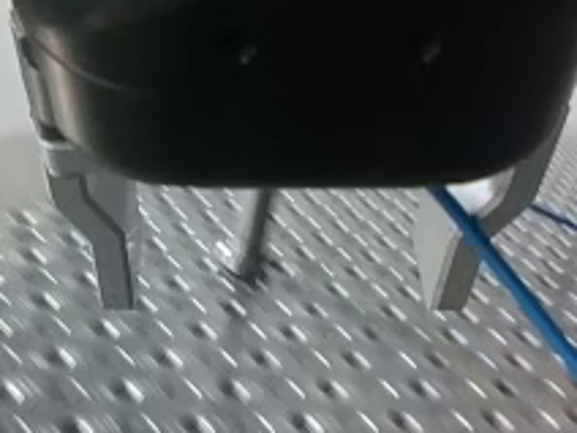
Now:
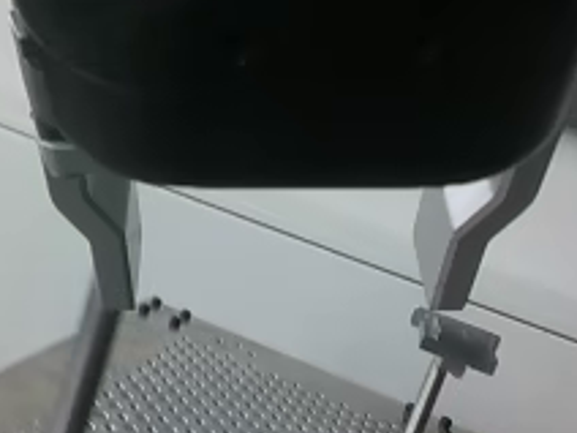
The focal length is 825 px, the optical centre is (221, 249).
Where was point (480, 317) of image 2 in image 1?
out of view
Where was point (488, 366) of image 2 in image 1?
out of view
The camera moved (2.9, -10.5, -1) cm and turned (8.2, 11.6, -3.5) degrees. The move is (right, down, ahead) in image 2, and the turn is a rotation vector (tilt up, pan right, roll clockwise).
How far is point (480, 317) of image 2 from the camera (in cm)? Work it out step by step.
Match in image 1: out of view, so can't triangulate
Estimated depth ≈ 112.2 cm
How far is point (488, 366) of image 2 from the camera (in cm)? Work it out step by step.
Match in image 1: out of view, so can't triangulate
Estimated depth ≈ 49.2 cm
